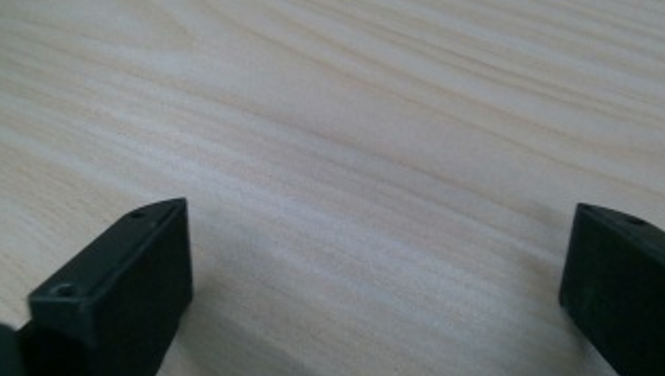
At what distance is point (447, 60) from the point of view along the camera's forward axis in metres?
0.14

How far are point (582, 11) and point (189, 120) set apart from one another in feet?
0.41

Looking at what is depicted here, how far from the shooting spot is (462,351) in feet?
0.32

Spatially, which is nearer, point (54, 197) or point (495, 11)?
point (54, 197)

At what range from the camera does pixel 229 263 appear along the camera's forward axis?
106 millimetres

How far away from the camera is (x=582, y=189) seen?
0.12 metres

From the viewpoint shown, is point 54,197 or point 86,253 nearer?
point 86,253

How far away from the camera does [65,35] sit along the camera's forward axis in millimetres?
140

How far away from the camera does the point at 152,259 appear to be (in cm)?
7.1

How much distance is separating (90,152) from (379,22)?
9.1 cm

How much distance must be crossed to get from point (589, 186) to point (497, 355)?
50 millimetres

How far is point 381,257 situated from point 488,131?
1.82 inches

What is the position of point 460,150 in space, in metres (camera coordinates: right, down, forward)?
(0.033, -0.010, 0.121)

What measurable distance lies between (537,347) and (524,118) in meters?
0.06

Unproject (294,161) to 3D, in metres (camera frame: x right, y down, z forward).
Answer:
(-0.010, -0.007, 0.120)

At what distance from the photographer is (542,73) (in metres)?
0.13

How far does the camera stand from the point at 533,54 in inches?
5.38

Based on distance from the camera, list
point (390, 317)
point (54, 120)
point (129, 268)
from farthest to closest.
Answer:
point (54, 120) → point (390, 317) → point (129, 268)

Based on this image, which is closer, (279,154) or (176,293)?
(176,293)

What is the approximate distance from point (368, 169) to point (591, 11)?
0.09 meters

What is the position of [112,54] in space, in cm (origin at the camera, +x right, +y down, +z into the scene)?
(-6.5, -4.0, 13.7)

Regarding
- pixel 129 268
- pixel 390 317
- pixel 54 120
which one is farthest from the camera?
pixel 54 120

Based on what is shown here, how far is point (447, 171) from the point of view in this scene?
11.8 centimetres
